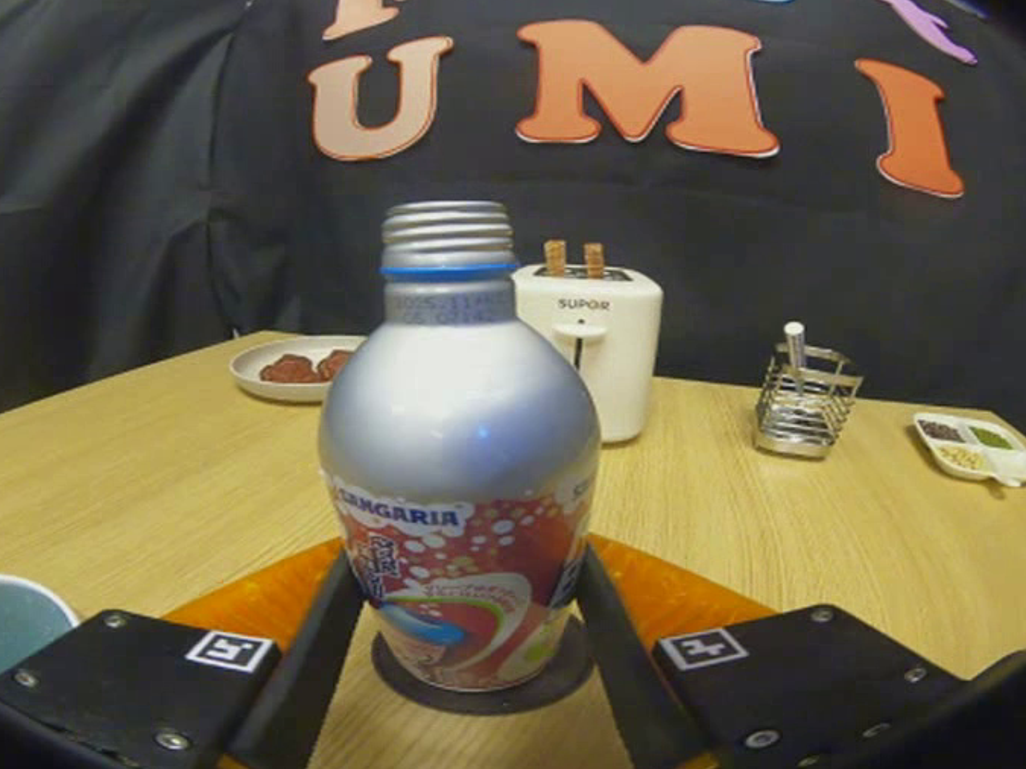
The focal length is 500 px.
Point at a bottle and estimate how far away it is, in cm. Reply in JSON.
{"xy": [459, 415], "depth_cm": 9.2}
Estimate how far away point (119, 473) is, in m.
0.317
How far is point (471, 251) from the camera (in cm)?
9.7
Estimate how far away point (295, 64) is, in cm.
79.2
